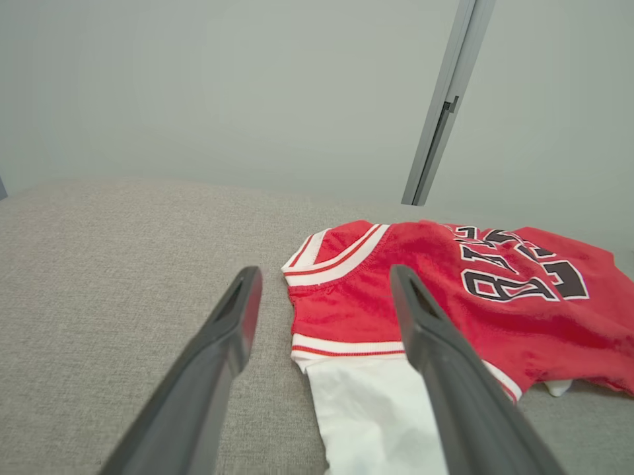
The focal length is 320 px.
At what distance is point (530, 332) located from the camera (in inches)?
9.02

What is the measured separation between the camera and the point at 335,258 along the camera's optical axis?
277mm

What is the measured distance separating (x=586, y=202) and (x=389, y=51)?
2.150ft

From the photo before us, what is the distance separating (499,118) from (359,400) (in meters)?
0.752

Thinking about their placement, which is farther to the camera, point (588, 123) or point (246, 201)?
point (588, 123)

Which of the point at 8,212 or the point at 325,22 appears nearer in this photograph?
the point at 8,212

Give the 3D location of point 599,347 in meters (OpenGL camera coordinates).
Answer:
(0.215, -0.084, -0.227)

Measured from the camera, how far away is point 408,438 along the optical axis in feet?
0.516

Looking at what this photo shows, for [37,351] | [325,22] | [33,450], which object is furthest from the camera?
[325,22]

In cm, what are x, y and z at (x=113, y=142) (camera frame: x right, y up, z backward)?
(-43.9, 20.6, -72.5)

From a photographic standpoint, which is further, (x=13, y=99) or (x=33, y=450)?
(x=13, y=99)

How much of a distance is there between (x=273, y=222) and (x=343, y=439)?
0.253 metres

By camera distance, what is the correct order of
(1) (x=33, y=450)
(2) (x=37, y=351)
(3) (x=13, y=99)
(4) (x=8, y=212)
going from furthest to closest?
1. (3) (x=13, y=99)
2. (4) (x=8, y=212)
3. (2) (x=37, y=351)
4. (1) (x=33, y=450)

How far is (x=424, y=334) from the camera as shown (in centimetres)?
7.5

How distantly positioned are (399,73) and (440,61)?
84 mm

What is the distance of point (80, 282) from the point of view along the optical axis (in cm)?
26.0

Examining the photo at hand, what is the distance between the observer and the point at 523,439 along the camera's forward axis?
0.051 m

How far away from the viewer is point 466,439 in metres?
0.054

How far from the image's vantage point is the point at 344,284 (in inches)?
10.41

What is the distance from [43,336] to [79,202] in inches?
8.54

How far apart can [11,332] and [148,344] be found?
9.2 centimetres

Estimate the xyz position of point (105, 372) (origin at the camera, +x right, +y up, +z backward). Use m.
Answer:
(-0.128, -0.082, -0.197)

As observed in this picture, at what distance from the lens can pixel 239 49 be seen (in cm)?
63.9
